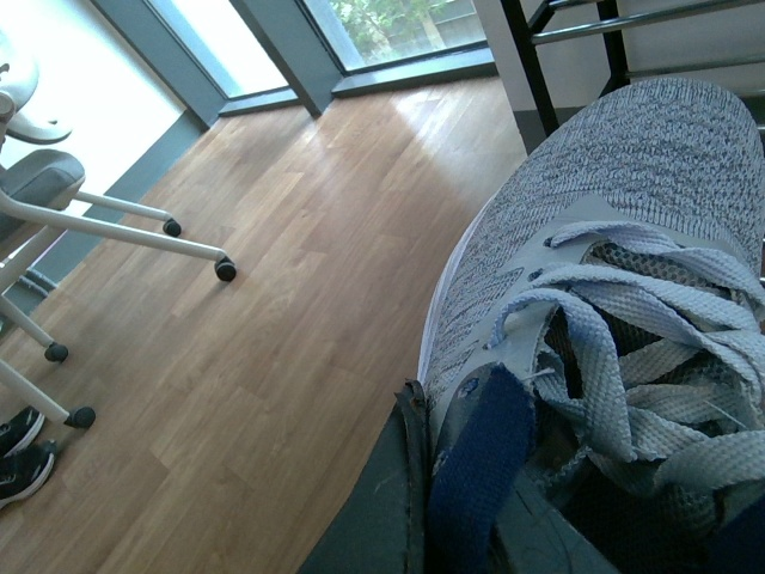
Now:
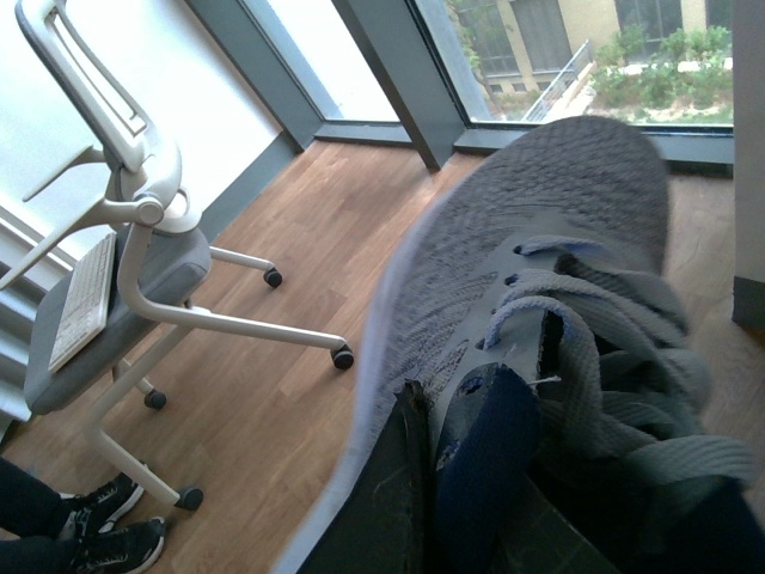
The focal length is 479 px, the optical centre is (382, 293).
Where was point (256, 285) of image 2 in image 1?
hidden
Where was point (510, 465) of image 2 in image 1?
on the gripper
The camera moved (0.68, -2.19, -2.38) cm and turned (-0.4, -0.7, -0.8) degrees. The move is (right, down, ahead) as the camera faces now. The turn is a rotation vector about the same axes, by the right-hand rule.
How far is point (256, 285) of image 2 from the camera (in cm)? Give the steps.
Match in image 1: hidden, so can't triangulate
Depth ≈ 150.9 cm
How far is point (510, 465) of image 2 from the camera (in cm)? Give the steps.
Match in image 1: it moves with the camera, so can't triangulate
Depth ≈ 6.3 cm
